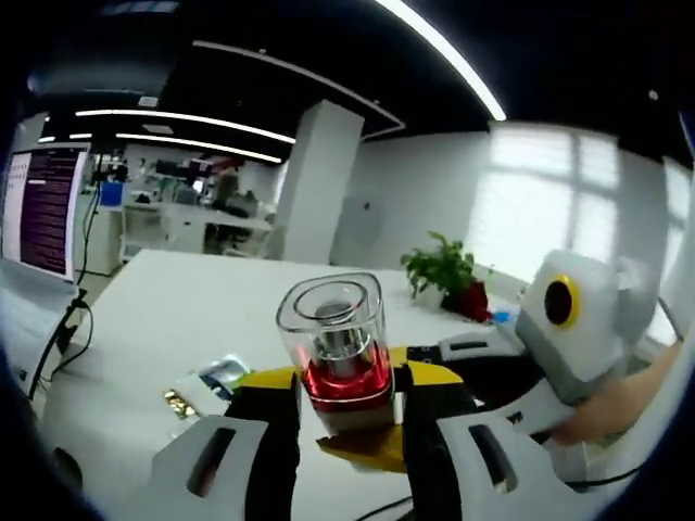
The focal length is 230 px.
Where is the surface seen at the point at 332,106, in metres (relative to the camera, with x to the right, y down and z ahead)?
(-0.268, -2.105, 2.684)

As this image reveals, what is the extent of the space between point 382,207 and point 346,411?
3606 mm

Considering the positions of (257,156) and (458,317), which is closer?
(458,317)

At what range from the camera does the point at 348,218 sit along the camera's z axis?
4.186 meters

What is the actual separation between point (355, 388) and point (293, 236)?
304.0 centimetres

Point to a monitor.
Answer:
[43, 212]

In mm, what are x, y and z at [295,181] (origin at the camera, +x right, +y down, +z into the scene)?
(-743, -1024, 2869)

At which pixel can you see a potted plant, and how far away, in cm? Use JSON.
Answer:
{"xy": [446, 270], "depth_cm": 98.9}

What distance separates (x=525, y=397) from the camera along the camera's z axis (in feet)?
0.268

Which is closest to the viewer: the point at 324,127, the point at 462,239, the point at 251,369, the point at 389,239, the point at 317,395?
the point at 317,395

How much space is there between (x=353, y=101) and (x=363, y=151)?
1315 millimetres

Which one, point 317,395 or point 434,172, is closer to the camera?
point 317,395

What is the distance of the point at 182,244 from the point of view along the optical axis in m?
1.855

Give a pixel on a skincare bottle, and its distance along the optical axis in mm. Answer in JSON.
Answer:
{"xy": [335, 326], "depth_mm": 72}

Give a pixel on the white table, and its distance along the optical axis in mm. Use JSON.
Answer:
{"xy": [175, 315], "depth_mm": 458}

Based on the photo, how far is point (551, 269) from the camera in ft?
0.307

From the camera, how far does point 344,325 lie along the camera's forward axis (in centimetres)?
7.2

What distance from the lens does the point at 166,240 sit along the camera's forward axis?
151.4 centimetres

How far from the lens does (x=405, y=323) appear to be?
2.663 feet

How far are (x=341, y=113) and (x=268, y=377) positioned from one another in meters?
3.426

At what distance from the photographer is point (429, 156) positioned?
2908mm
